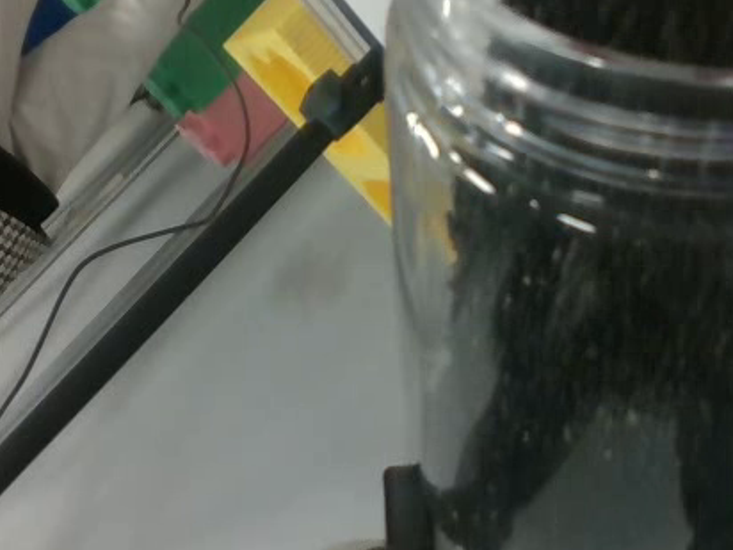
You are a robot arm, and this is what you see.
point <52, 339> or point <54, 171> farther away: point <52, 339>
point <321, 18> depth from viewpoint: 81 centimeters
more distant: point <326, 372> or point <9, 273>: point <9, 273>
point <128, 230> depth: 263 centimeters
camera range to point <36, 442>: 66 centimeters
